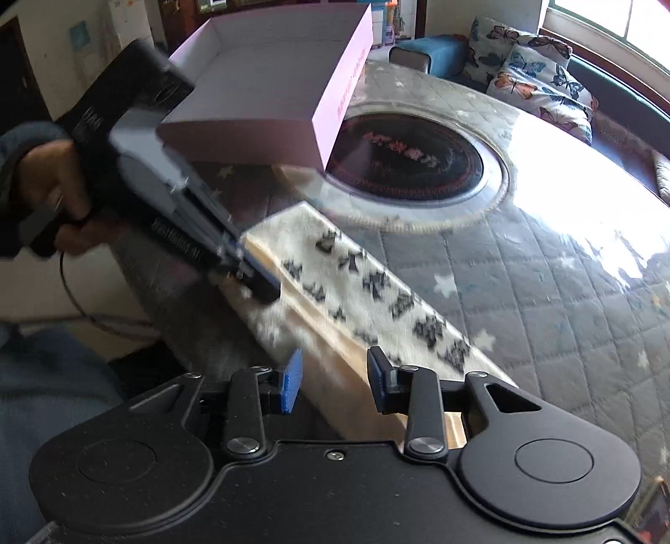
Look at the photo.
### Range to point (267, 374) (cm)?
approximately 9.8 cm

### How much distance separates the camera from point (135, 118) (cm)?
approximately 13.8 cm

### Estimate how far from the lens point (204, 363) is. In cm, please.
approximately 22.2 cm

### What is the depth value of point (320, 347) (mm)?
approximately 203 mm

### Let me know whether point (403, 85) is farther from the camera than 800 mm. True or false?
false

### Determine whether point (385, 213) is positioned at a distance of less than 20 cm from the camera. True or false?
false

